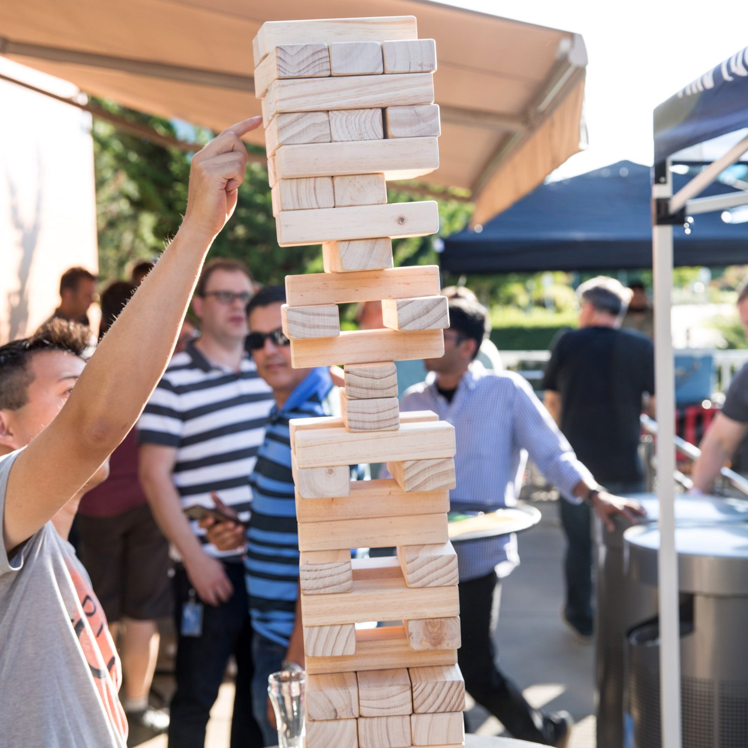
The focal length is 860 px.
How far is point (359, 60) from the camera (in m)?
1.31
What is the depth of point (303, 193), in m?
1.33
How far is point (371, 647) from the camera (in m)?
1.42
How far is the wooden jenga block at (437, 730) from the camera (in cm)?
137.5
